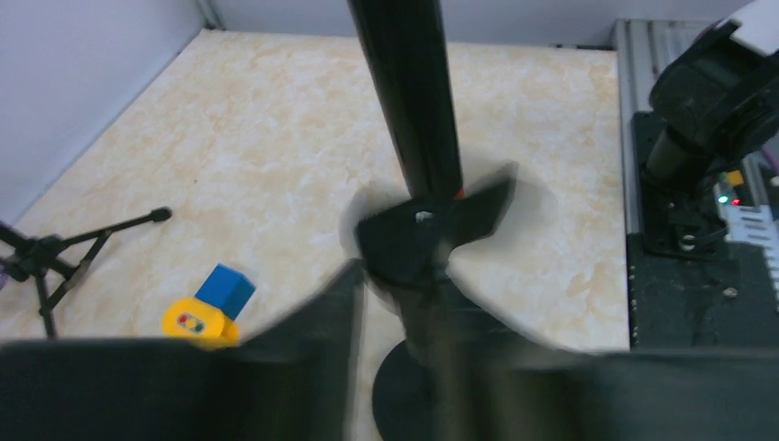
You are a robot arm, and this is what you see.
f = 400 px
Measured at the fingertips, my distance to the blue block is 27.5 cm.
To center on the tripod stand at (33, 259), the arm must translate left.
Ignoring sideways offset, the tripod stand is ahead of the fingertips along the tool axis by 13.0 cm.
